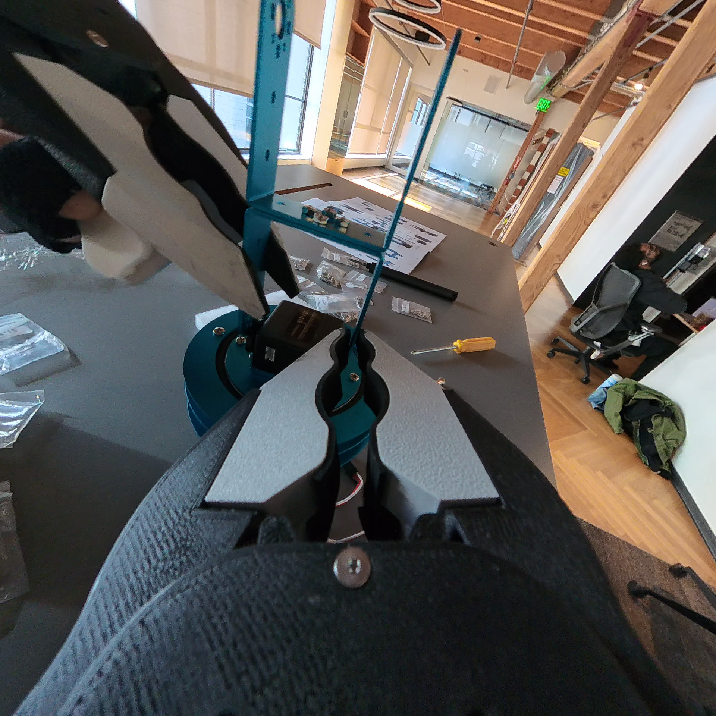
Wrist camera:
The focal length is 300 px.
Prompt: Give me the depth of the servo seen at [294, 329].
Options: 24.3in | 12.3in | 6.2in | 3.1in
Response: 6.2in

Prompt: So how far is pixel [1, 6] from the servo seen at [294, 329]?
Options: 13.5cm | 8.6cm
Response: 13.5cm

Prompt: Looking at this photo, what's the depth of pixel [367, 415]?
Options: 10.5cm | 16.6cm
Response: 16.6cm

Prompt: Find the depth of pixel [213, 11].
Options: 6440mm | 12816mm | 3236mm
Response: 3236mm

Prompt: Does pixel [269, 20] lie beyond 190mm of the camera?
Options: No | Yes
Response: No

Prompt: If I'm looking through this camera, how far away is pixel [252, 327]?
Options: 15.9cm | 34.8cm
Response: 15.9cm

